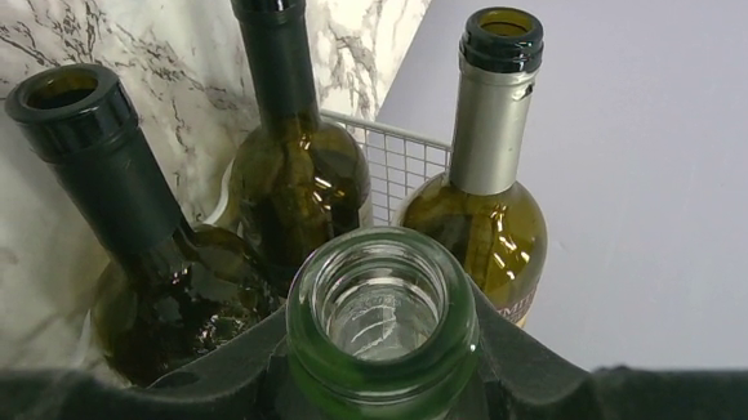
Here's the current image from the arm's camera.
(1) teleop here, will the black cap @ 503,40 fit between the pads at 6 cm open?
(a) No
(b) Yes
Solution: b
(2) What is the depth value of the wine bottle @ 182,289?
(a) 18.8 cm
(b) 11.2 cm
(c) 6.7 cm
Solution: a
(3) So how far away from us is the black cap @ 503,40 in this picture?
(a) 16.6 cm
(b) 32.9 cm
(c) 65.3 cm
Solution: a
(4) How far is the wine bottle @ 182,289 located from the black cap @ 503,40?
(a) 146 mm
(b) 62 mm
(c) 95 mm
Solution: a
